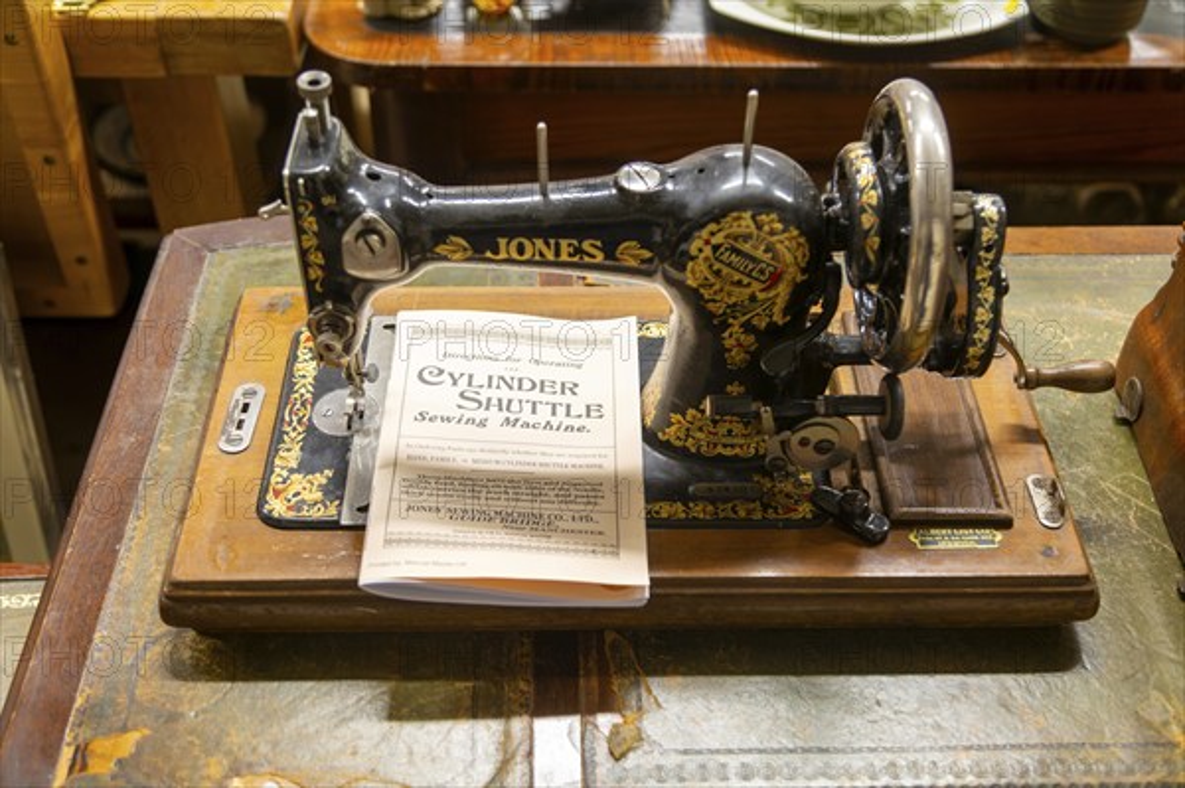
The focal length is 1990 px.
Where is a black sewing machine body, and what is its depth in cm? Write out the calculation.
Pixel: (706, 397)
Endpoints: (224, 382), (1108, 390)
Apparent size = sqrt((1108 - 224)**2 + (390 - 382)**2) = 884 px
True size ~ 46.9 cm
Distance = focal length * true size / apparent size = 1990 * 46.9 / 884 = 105.6 cm
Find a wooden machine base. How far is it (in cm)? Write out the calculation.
Pixel: (682, 557)
Endpoints: (192, 502), (1085, 557)
Apparent size = sqrt((1085 - 192)**2 + (557 - 502)**2) = 895 px
True size ~ 47.5 cm
Distance = focal length * true size / apparent size = 1990 * 47.5 / 895 = 105.6 cm
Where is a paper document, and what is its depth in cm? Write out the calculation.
Pixel: (510, 465)
Endpoints: (498, 603), (522, 316)
Apparent size = sqrt((522 - 498)**2 + (603 - 316)**2) = 288 px
True size ~ 15.7 cm
Distance = focal length * true size / apparent size = 1990 * 15.7 / 288 = 108.5 cm
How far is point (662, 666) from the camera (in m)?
1.070
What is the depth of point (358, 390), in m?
1.095
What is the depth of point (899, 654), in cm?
107.9
